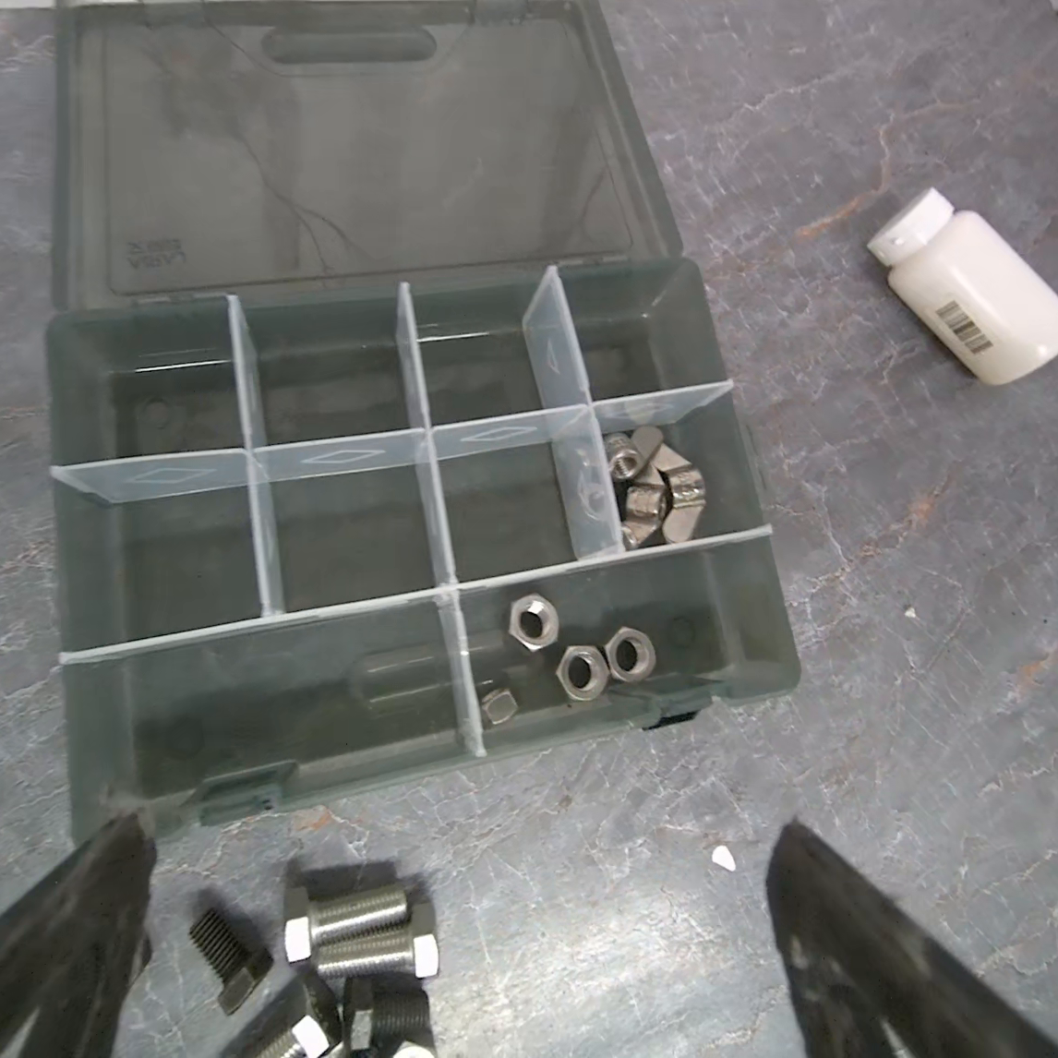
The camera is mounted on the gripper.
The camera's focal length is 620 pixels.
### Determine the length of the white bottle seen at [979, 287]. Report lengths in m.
Around 0.110 meters long.

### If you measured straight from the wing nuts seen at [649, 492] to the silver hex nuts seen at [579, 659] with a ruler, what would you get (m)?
About 0.084 meters, straight-line.

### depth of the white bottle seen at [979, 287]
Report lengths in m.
0.337 meters.

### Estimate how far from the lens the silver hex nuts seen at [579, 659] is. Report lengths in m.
Approximately 0.299 meters.

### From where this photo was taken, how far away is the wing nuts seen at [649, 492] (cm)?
It's 30.6 centimeters away.

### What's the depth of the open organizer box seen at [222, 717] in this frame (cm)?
Estimated at 27.4 centimeters.

